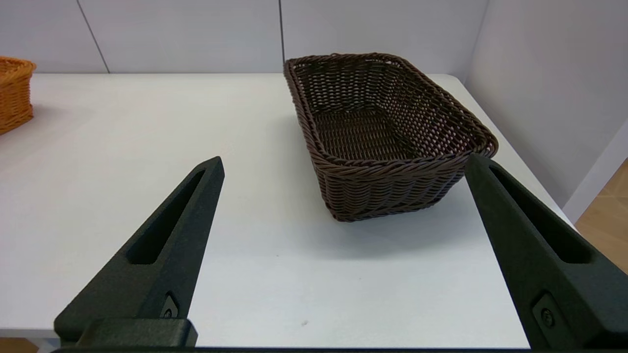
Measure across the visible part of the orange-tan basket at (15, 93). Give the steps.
True size: about 11.6 cm
Edge pixels: (18, 59), (18, 126)
Size in the image = 126 - 59 = 67 px
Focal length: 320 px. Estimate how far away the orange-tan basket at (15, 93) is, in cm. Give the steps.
Depth = focal length * true size / size in the image = 320 * 11.6 / 67 = 55.4 cm
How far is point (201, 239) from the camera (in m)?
0.099
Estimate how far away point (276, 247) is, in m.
0.320
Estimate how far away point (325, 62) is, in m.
0.479
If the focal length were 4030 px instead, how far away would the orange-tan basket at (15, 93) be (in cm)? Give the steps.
Depth = focal length * true size / size in the image = 4030 * 11.6 / 67 = 697.7 cm
